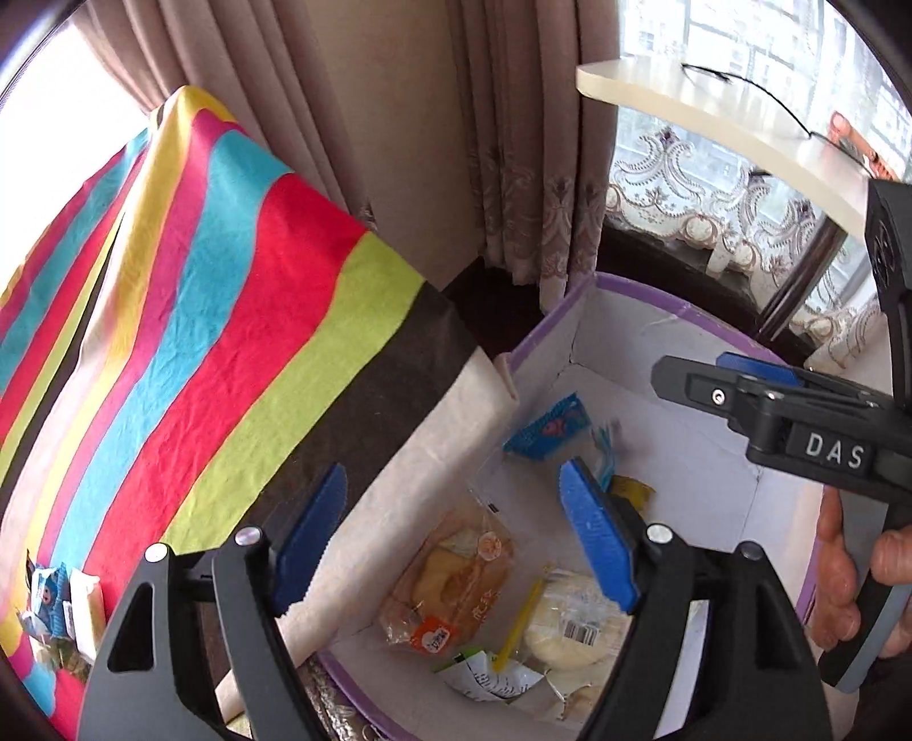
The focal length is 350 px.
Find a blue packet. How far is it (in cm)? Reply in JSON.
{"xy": [547, 427], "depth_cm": 26.3}
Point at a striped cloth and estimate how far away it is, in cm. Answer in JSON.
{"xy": [200, 314], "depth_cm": 20.1}
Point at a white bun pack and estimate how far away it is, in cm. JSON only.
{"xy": [569, 627], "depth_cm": 17.1}
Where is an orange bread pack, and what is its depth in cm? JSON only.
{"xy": [450, 575], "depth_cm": 19.5}
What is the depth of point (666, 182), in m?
0.694
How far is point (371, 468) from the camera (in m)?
0.150
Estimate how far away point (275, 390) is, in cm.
17.7
